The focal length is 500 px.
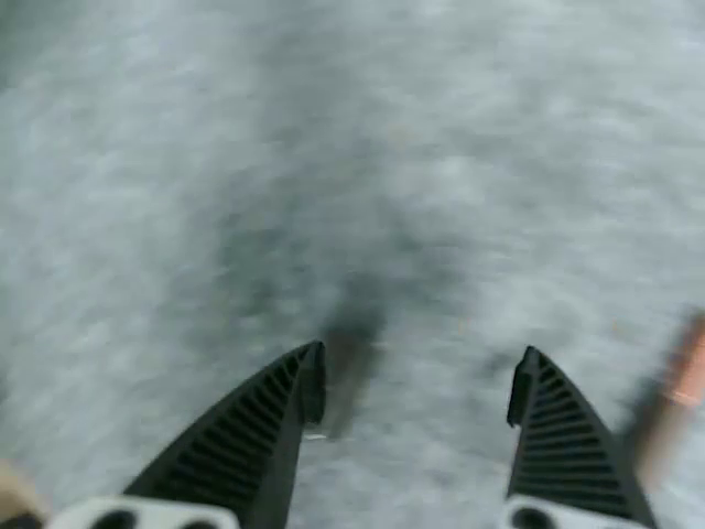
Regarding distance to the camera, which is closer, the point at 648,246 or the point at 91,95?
the point at 648,246

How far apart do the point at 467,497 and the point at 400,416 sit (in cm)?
3.2

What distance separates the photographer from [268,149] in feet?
0.61

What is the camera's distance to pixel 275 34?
0.20m

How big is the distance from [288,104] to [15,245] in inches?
4.65

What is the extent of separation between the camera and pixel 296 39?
195mm

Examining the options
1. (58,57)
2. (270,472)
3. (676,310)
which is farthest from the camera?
(58,57)

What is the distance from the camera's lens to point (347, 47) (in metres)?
0.19

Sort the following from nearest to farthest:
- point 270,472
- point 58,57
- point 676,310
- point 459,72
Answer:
point 270,472 → point 676,310 → point 459,72 → point 58,57

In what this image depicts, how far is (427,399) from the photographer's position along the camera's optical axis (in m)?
0.16

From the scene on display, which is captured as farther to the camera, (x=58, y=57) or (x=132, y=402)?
(x=58, y=57)

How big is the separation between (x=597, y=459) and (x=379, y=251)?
0.10 m

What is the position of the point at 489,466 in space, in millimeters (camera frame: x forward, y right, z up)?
(157, 39, -63)

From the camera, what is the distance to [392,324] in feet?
0.56

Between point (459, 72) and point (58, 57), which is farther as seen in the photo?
point (58, 57)

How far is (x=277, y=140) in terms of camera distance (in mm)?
188

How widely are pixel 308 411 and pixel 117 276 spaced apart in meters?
0.11

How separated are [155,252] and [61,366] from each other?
5.2 cm

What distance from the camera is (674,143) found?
0.17m

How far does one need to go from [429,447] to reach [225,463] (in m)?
0.09

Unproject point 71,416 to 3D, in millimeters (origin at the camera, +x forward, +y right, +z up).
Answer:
(175, -104, -53)

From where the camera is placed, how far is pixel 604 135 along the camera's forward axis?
17.3cm

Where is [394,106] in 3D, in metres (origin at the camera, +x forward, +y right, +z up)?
(0.184, 0.011, 0.059)
